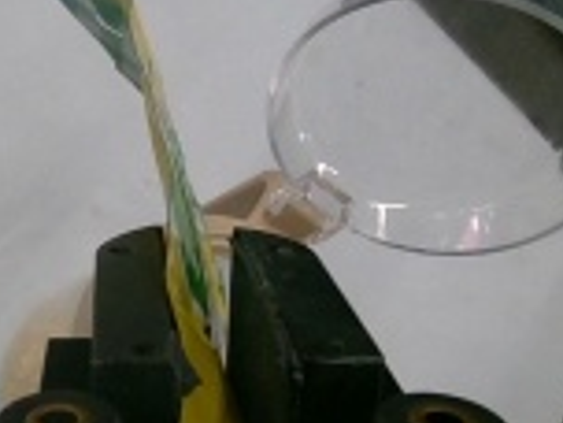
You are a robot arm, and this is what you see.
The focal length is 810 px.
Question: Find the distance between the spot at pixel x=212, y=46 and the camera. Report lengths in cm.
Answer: About 36.5 cm from the camera.

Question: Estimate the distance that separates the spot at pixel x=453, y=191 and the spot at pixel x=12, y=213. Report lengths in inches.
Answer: My estimate is 6.2 in.

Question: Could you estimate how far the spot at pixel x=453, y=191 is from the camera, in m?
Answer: Approximately 0.223 m.

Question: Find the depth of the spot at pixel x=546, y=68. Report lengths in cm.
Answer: It's about 19.6 cm away.

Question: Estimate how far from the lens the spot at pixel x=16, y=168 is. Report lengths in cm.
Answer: 29.4 cm, roughly.

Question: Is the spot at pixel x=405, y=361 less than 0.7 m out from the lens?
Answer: Yes

